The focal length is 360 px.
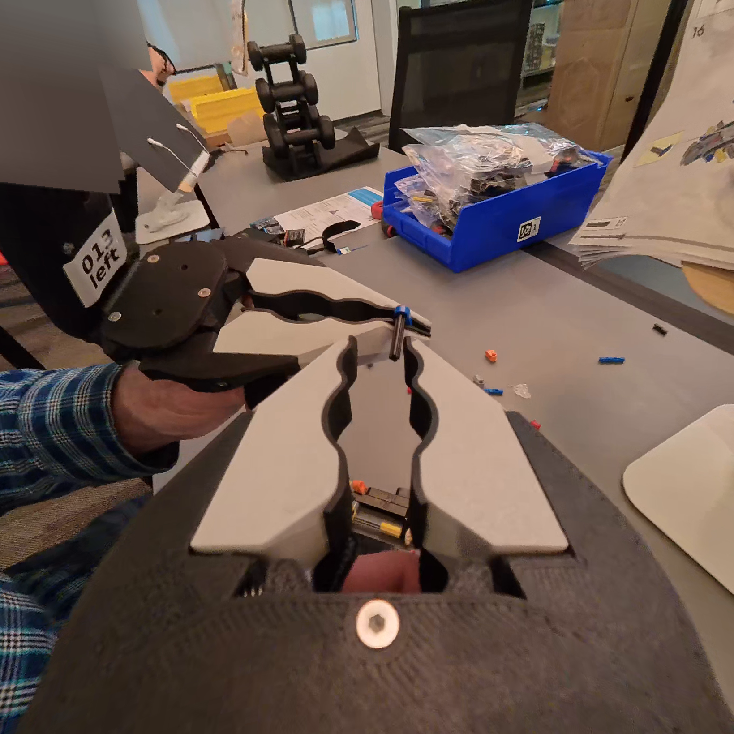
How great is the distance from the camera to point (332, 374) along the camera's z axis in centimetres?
10.8

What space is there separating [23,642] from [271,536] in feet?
0.838

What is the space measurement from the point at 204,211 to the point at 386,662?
1.090m

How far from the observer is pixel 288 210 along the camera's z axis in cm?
88.3

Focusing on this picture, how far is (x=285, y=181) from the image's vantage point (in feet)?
3.455

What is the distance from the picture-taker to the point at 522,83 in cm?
470.7

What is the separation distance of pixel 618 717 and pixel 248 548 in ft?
0.182

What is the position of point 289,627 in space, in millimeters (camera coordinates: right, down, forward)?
(-10, 35, 49)

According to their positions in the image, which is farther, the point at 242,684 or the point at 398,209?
the point at 398,209

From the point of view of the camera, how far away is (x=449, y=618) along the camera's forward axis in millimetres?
49

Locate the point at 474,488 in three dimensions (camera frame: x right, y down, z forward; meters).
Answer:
(0.022, 0.025, 0.072)

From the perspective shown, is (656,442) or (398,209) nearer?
(656,442)

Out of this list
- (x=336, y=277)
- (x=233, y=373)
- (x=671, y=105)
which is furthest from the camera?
(x=671, y=105)

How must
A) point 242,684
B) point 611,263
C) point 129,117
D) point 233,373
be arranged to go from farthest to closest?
point 129,117 → point 611,263 → point 233,373 → point 242,684

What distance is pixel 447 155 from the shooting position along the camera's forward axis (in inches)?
19.90

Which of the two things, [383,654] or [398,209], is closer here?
[383,654]

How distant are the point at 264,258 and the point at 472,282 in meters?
0.392

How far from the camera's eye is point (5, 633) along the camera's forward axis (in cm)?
20.1

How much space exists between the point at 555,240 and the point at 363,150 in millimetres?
712

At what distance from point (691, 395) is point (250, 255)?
40.9cm

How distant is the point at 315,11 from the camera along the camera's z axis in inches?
161.22

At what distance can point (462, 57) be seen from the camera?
117.5 cm

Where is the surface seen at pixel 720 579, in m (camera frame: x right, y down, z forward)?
(0.235, 0.140, 0.226)
